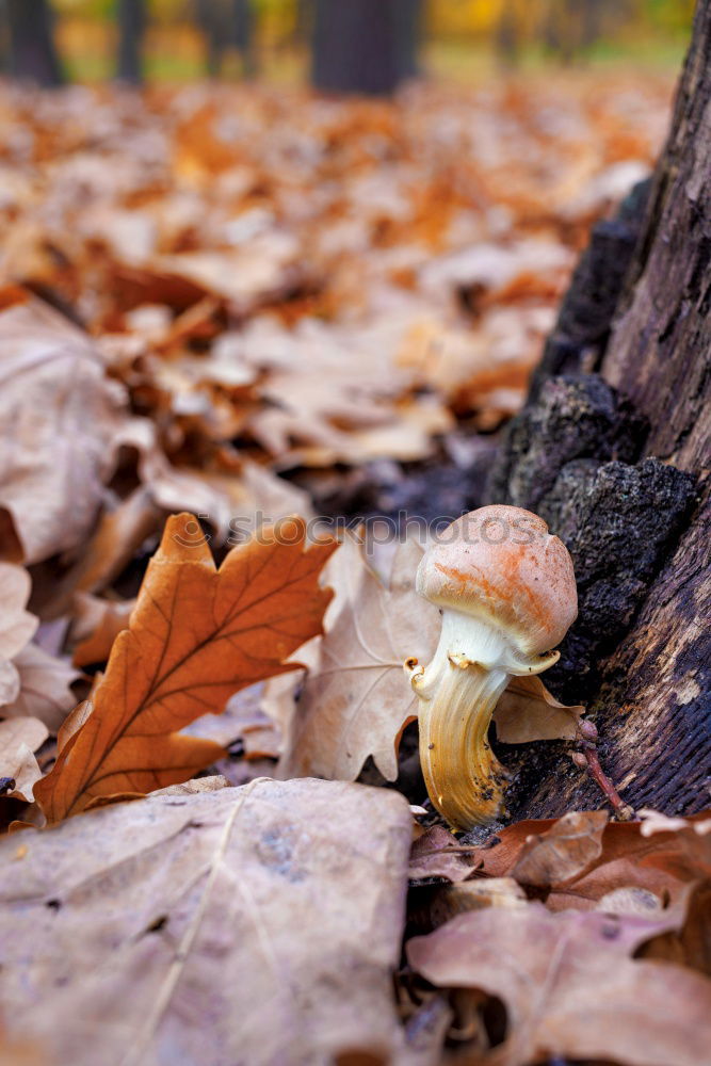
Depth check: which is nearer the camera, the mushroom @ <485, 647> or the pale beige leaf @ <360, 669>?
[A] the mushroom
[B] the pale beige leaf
A
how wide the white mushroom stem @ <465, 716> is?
1.6 cm
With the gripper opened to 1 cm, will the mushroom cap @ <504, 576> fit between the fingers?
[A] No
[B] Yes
A
